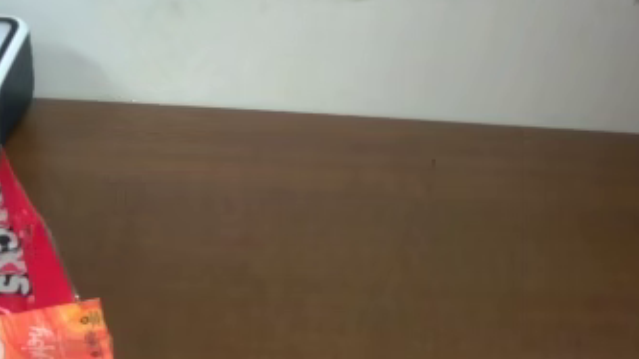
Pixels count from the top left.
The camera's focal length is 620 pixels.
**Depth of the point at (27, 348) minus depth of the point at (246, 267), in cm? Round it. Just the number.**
-13

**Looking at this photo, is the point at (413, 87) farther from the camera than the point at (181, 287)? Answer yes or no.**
yes

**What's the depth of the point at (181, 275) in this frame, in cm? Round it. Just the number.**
39

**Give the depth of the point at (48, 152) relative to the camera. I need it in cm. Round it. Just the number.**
51

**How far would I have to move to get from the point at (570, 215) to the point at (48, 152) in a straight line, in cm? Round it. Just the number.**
43

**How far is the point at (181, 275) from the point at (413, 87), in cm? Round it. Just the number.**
35

